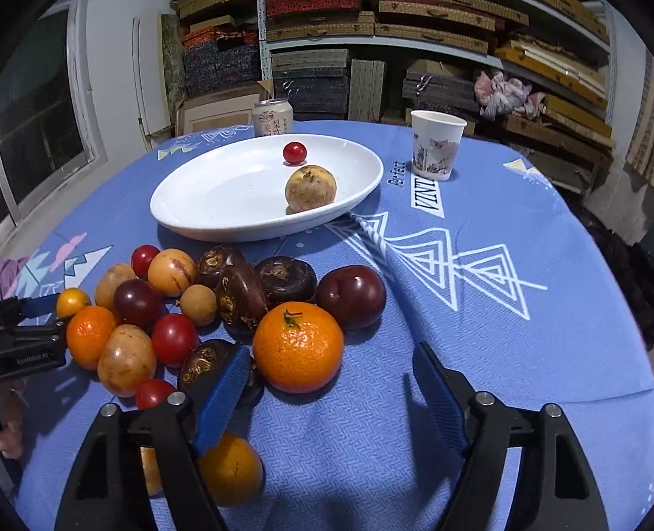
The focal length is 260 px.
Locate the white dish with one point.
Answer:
[195,218]

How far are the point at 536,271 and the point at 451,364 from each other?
0.467 ft

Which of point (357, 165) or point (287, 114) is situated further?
point (287, 114)

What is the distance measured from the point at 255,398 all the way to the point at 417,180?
0.299m

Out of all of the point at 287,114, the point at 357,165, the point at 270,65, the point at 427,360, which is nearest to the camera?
the point at 427,360

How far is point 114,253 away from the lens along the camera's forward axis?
0.738ft

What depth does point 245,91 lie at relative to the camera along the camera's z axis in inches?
43.31

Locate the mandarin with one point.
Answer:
(298, 347)

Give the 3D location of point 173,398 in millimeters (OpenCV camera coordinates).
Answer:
(-49, 42, 65)

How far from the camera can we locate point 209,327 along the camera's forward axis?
0.157m

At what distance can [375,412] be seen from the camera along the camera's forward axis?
116 millimetres

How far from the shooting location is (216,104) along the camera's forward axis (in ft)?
3.778

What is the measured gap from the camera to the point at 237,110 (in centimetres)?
115.2

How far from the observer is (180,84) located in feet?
3.866

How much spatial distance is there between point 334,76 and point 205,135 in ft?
2.838

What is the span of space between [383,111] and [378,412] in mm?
1415

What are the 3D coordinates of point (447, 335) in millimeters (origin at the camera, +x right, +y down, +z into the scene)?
(70, 40, 136)

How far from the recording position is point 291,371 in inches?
4.29

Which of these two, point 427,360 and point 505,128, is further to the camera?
point 505,128
